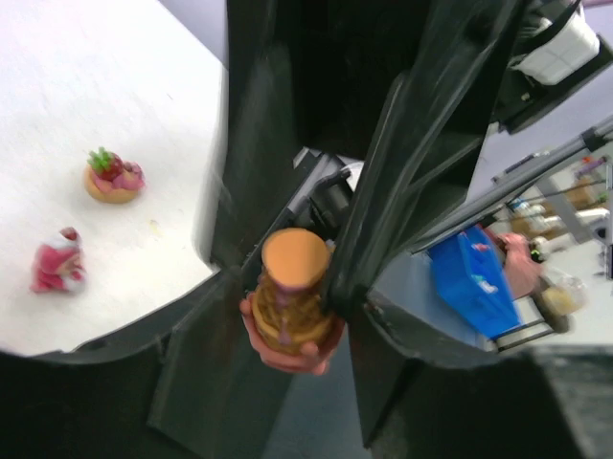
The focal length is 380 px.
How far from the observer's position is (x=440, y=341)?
0.256 ft

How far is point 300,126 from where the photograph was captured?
0.143 metres

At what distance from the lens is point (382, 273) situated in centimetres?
74.6

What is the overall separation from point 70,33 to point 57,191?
0.918 ft

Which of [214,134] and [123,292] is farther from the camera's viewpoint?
[214,134]

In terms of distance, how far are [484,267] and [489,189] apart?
30.7 cm

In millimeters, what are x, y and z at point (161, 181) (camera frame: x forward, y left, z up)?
(508, 193, 71)

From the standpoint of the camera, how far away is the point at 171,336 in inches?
3.16

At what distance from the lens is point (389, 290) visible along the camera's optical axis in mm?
734

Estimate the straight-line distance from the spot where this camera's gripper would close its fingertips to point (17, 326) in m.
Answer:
0.307

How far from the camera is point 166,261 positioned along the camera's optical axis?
451 millimetres

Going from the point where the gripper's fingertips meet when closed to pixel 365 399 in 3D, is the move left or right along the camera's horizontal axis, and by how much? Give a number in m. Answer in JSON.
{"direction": "right", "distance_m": 0.021}

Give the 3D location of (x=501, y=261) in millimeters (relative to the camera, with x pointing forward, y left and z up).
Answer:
(1361, -716, -101)

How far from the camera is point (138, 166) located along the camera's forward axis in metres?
0.450

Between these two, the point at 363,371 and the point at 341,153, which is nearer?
the point at 363,371

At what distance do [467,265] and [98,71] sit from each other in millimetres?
774

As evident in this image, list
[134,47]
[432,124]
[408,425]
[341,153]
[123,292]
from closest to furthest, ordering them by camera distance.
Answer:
[408,425]
[432,124]
[341,153]
[123,292]
[134,47]

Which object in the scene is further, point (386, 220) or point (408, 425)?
point (386, 220)

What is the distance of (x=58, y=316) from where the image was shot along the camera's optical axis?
0.348 metres

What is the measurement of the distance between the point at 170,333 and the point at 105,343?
1.3 centimetres

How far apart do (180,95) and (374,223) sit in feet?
2.012

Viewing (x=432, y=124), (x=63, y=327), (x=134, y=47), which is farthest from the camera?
(x=134, y=47)

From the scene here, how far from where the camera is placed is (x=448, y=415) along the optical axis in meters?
0.051

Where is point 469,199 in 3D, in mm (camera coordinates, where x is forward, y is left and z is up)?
(819, -361, 75)

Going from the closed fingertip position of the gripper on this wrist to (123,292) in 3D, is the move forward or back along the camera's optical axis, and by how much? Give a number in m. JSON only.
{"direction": "forward", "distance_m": 0.249}

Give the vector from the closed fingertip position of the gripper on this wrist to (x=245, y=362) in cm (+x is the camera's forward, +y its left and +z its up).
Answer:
(30.1, 6.5, -13.8)

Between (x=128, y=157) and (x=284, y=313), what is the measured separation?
448 millimetres
